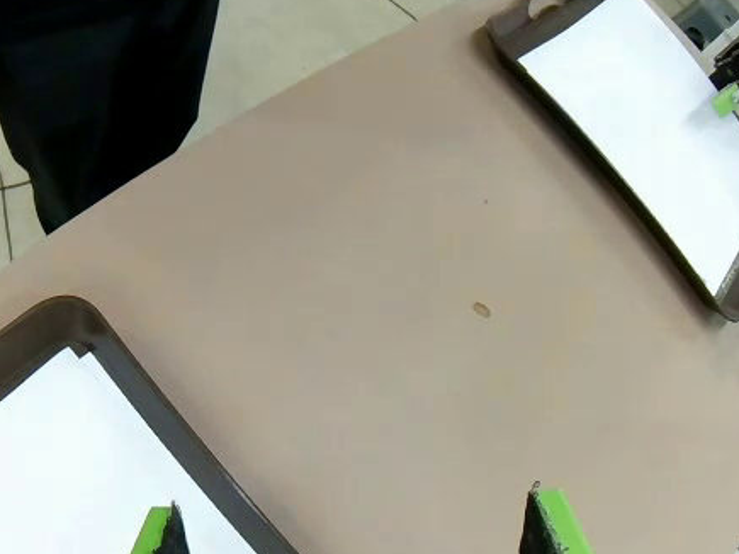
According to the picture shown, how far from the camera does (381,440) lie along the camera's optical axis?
1.362ft

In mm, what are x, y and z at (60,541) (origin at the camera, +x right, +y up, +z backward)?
(-189, -162, -320)

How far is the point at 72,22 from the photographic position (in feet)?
1.645

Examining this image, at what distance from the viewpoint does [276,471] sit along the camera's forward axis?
385 mm

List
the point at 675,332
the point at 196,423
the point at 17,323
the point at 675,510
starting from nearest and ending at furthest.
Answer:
the point at 17,323
the point at 196,423
the point at 675,510
the point at 675,332

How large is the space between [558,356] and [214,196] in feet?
0.982

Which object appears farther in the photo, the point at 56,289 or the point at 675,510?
the point at 675,510

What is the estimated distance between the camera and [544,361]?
0.480m

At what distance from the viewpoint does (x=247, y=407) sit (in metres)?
0.394

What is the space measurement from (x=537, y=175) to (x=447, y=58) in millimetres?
142

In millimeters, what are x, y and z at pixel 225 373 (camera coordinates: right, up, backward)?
(-96, -64, -398)

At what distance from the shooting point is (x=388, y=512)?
0.399 metres

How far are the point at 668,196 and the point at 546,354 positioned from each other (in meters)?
0.257

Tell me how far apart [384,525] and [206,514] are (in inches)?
4.79

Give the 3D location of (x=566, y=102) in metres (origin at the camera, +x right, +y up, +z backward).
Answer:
(0.203, 0.180, -0.595)

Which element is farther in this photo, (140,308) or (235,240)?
(235,240)

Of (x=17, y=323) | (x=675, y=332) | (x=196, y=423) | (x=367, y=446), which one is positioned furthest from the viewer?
(x=675, y=332)

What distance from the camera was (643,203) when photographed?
0.545 meters

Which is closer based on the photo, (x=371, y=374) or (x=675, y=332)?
(x=371, y=374)

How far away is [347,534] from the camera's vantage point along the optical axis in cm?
38.4

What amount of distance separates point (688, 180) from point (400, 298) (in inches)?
15.55

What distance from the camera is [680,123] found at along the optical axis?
0.656 metres

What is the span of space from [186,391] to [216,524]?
8.9 cm
